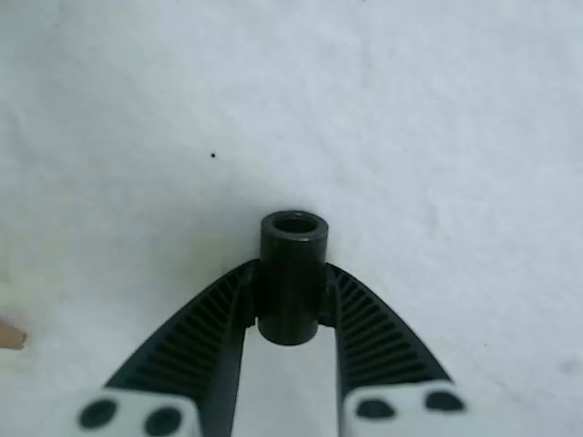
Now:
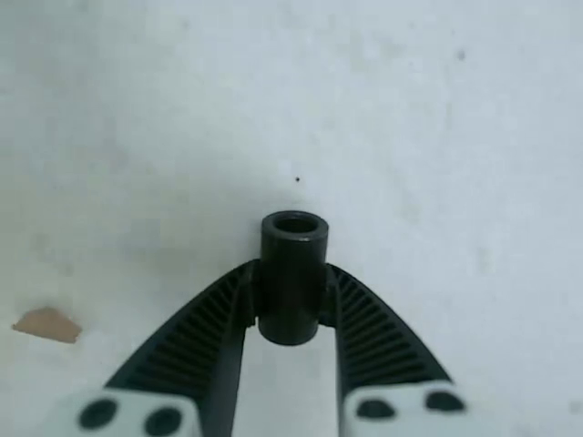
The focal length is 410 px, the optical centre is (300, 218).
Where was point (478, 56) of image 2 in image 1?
out of view
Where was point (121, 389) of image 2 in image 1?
on the gripper
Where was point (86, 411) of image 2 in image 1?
on the gripper
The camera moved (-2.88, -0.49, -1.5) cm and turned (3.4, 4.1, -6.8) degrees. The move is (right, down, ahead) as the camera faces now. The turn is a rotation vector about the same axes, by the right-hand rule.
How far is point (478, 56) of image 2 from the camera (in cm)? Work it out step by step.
In image 1: out of view, so can't triangulate
Depth by eye ≈ 12.9 cm
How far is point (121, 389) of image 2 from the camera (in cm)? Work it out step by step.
In image 1: it moves with the camera, so can't triangulate
Depth by eye ≈ 8.2 cm
